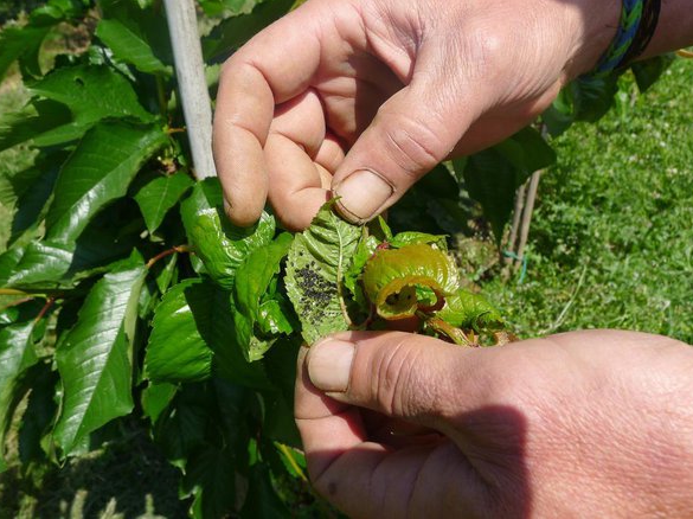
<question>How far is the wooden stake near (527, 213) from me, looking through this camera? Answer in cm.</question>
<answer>96.1 centimetres.</answer>
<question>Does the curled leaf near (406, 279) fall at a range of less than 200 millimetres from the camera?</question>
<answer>No.</answer>
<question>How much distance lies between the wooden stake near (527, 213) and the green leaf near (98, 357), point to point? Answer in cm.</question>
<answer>62.0 centimetres.</answer>
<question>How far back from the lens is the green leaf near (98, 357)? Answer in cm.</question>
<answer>44.8 centimetres.</answer>
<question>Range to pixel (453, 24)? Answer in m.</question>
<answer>0.445 metres.</answer>
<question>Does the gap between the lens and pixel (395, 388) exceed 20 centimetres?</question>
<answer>Yes.</answer>
